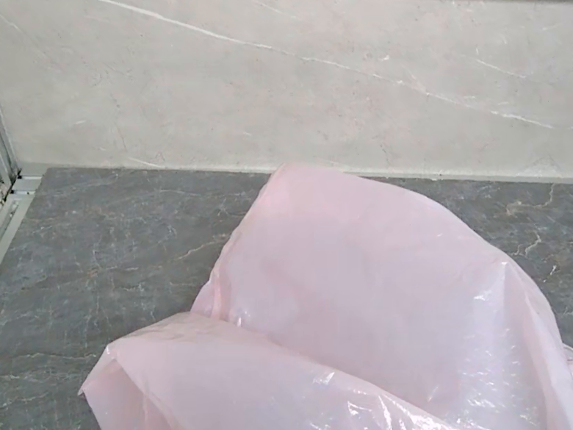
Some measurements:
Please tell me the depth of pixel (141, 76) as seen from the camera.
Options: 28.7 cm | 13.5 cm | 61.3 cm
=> 61.3 cm
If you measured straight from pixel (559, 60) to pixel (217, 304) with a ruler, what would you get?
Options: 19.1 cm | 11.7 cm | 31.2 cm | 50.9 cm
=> 50.9 cm
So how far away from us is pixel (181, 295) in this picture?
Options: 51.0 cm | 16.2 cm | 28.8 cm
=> 51.0 cm
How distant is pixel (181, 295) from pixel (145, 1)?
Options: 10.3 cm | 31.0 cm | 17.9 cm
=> 31.0 cm
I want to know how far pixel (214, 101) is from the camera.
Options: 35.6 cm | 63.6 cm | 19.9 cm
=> 63.6 cm
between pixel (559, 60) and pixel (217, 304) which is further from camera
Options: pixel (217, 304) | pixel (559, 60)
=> pixel (559, 60)
